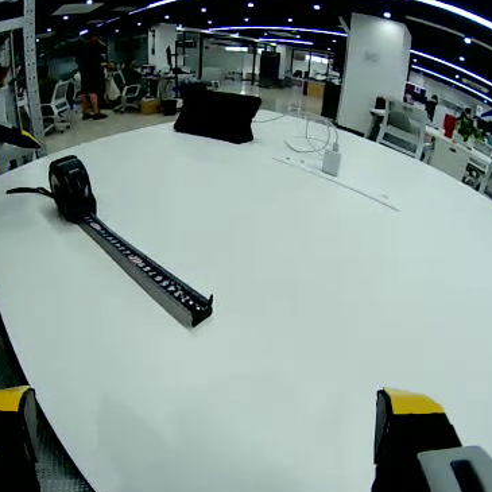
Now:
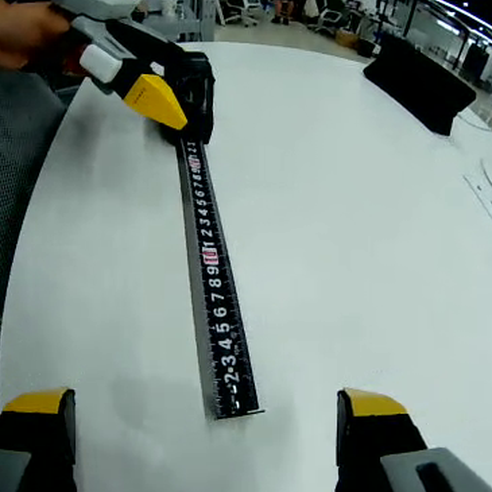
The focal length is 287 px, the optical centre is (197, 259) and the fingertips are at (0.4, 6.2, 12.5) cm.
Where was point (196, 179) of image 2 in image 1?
[102, 232]
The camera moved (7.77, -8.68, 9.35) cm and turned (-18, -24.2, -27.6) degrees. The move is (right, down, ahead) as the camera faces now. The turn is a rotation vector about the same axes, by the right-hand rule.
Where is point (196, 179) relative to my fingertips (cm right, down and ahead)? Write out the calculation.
In image 1: (102, 232)
Lens distortion: small
Without the rotation = (102, 232) rotated by (18, 24.2, 27.6) degrees = (267, 125)
Disparity in x = 267 - 196 = 71 px
Pixels from centre = 267 - 197 = 70 px
Depth = (focal length * move right - pixels from centre * move ahead) / disparity = (287 * 7.77 - 70 * 9.35) / 71 = (2229.99 - 654.5) / 71 = 1575.49 / 71 = 22.2 cm
Right of the camera = (x - centre x) * depth / focal length = (196 - 197) * 22.2 / 287 = -0.1 cm
Down from the camera = (y - centre y) * depth / focal length = (179 - 259) * 22.2 / 287 = -6.2 cm
From the fingertips = (right, down, depth) - fingertips = (-0.1, -6.2, 22.2) - (0.4, 6.2, 12.5) = (-0.5, -12.4, 9.7) cm
Between the fingers? no
